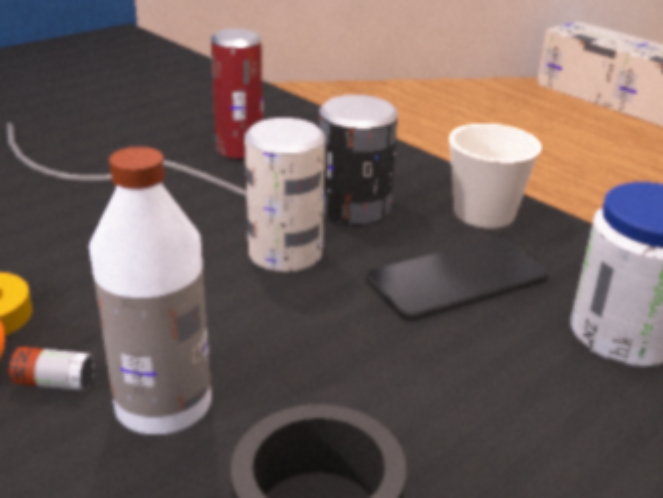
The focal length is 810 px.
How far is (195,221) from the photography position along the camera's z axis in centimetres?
79.3

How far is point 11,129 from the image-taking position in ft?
3.12

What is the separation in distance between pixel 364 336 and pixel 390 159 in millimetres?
203

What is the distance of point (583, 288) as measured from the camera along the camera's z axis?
2.055ft

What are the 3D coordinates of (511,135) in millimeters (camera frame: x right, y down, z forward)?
(183, -115, 818)

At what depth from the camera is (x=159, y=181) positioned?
47.8 centimetres

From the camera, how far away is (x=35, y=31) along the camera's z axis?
1239mm

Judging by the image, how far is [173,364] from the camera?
0.52 m

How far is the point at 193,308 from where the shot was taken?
0.51 metres

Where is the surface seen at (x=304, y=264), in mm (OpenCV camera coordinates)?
(-23, 13, 717)

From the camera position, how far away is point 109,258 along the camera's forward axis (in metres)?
0.48

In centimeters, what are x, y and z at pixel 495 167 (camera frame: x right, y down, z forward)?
(15.4, -7.6, 75.4)

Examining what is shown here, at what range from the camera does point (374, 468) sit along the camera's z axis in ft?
1.60
